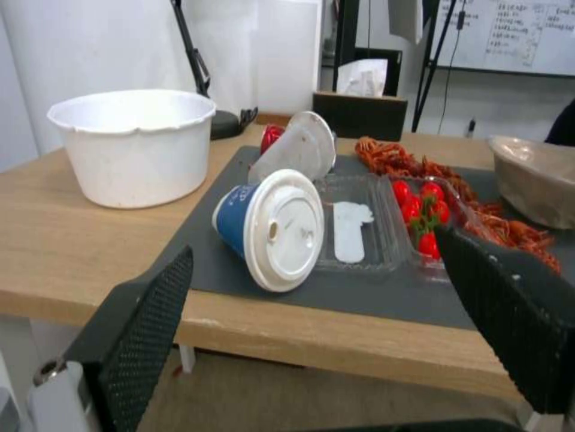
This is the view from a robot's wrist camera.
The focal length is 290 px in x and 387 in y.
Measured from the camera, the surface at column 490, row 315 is 87 millimeters away.
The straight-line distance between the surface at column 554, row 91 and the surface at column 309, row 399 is 2803 millimeters.
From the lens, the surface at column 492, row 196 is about 481 millimeters away.
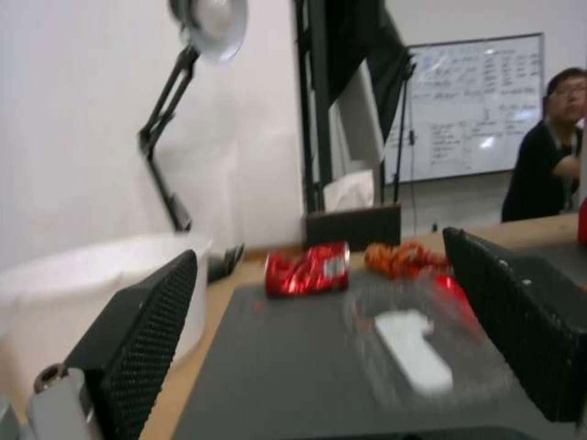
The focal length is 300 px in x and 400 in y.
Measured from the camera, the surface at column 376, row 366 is 269 millimeters away.
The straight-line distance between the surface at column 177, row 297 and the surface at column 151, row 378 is 21 millimeters.
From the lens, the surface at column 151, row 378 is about 83 millimeters away.
